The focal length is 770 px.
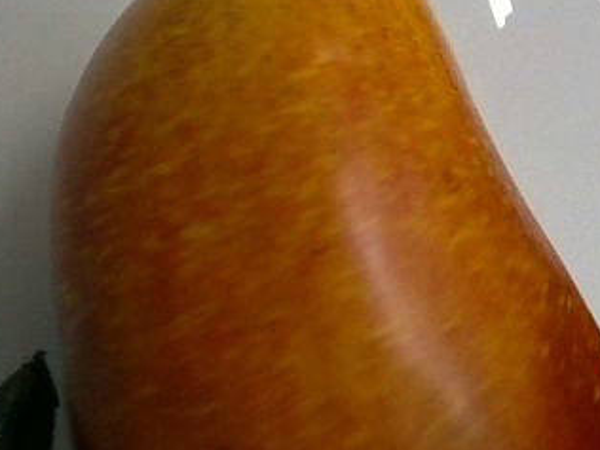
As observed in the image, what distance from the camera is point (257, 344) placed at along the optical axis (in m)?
0.063

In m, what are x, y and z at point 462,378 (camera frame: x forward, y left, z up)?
(0.064, -0.013, -0.013)

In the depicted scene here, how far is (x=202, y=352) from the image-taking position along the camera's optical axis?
0.209 ft

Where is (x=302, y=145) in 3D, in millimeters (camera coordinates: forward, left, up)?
(66, 0, 7)

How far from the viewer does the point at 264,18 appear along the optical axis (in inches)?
2.84

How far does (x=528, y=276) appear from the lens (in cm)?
7.3

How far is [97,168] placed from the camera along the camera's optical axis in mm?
73

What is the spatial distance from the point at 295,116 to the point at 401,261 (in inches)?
0.62

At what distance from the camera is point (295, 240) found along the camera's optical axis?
0.064 m

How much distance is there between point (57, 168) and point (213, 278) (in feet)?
0.092

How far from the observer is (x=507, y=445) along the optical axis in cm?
6.5

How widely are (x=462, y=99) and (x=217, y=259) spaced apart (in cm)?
3.3

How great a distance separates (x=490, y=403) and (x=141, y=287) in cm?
3.1

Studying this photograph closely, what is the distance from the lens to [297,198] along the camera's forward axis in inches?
2.55

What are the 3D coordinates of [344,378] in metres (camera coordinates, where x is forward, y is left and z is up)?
(0.061, -0.003, -0.012)

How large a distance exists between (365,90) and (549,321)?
0.090 feet

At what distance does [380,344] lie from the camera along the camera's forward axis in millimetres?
63
